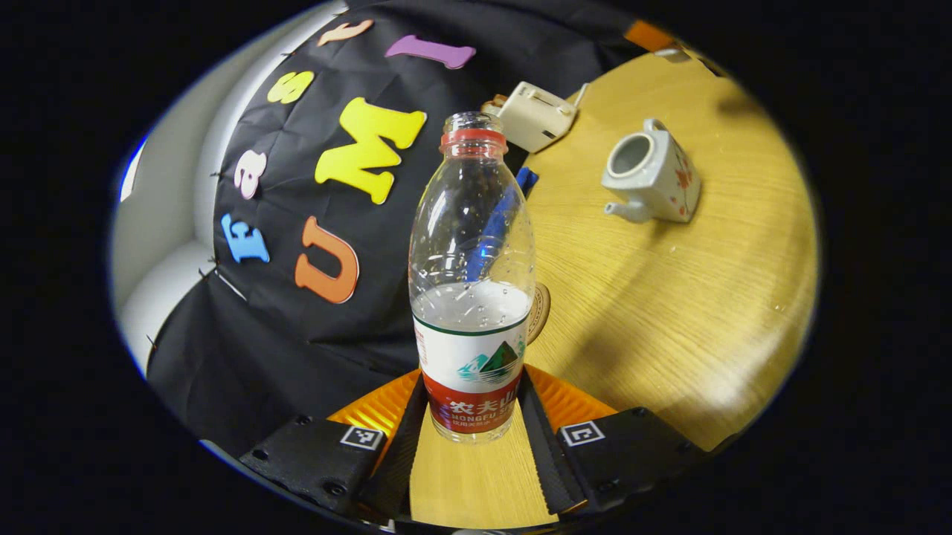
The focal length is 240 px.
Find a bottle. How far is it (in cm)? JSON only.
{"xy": [471, 273], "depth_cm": 9.1}
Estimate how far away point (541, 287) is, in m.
0.316
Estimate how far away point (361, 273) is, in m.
0.717
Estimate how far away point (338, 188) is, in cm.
61.9
